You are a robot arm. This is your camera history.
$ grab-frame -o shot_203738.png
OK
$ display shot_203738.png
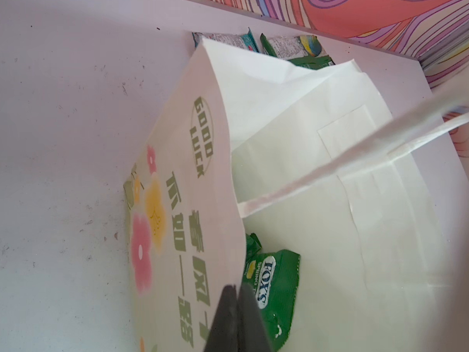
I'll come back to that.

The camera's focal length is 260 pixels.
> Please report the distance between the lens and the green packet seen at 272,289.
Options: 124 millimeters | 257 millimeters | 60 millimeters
257 millimeters
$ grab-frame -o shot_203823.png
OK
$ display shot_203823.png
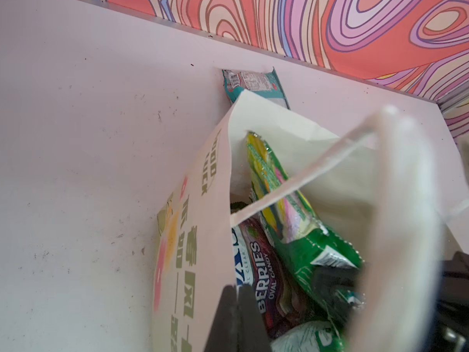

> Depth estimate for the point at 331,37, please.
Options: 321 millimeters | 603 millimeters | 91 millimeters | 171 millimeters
603 millimeters
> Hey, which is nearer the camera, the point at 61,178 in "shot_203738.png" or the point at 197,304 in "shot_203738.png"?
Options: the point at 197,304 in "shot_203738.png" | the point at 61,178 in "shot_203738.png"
the point at 197,304 in "shot_203738.png"
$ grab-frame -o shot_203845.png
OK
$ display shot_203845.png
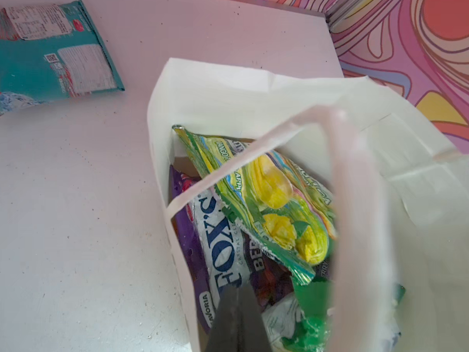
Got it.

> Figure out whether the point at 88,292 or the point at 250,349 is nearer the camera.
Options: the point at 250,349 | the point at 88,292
the point at 250,349
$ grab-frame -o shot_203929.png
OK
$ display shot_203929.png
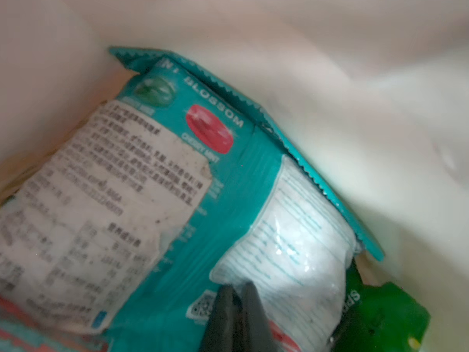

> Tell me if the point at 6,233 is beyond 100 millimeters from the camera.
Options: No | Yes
No
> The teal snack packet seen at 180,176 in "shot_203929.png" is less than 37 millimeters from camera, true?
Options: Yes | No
No
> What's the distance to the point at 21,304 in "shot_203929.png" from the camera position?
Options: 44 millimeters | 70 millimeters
70 millimeters
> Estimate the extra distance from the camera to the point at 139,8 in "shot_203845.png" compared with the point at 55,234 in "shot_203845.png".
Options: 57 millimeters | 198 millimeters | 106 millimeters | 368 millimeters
106 millimeters
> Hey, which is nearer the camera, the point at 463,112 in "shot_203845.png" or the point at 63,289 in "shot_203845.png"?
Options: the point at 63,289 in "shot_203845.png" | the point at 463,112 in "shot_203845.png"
the point at 63,289 in "shot_203845.png"
